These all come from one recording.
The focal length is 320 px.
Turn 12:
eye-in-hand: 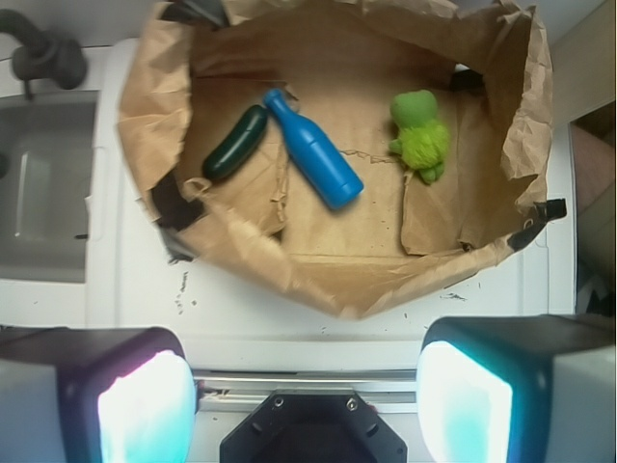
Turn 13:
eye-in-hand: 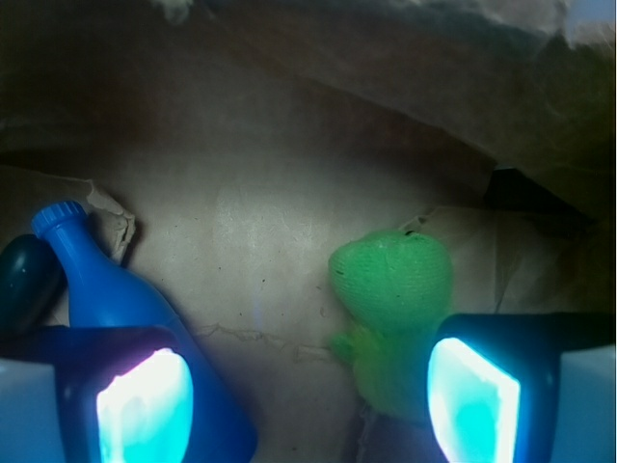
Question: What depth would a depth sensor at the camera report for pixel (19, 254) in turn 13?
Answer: 106 mm from the camera.

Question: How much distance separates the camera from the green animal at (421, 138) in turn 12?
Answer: 247 mm or so.

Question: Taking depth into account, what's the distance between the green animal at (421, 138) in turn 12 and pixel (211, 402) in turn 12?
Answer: My estimate is 277 mm.

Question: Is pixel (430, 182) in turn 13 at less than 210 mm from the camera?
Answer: Yes

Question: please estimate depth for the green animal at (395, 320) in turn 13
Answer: Close to 90 mm.

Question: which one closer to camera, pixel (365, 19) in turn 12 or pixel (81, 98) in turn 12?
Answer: Pixel (365, 19) in turn 12 is in front.

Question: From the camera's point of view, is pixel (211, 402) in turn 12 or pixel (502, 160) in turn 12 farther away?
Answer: Farther: pixel (211, 402) in turn 12

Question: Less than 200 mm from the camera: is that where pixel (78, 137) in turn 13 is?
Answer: Yes

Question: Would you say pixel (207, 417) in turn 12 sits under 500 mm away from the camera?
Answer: Yes

